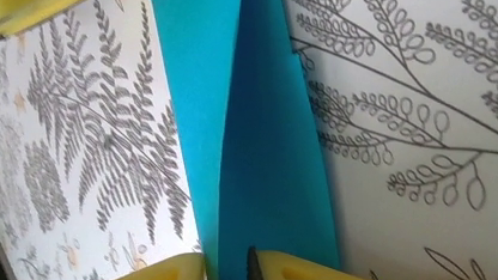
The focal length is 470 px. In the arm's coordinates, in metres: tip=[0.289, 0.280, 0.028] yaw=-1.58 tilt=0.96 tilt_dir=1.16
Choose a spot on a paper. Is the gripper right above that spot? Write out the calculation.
Paper: pixel (257, 118)
Where the gripper would land: (229, 271)
Error right in the picture ≈ -0.001 m
Error up in the picture ≈ 0.029 m
Picture right, in the arm's axes = (cos(yaw), sin(yaw)) = (cos(-1.58), sin(-1.58)) = (-0.009, -1.000)
Picture up, in the arm's axes = (-sin(yaw), cos(yaw)) = (1.000, -0.009)
Move = error right · picture right + error up · picture up = -0.001 · (-0.009, -1.000) + 0.029 · (1.000, -0.009) = (0.029, 0.001) m
Goal = tip + move = (0.289, 0.280) + (0.029, 0.001) = (0.318, 0.281) m
Distance to move = √(0.029² + 0.001²) = 0.029 m
Lined up (within 0.02 m)? 0.029 ≥ 0.02, so no
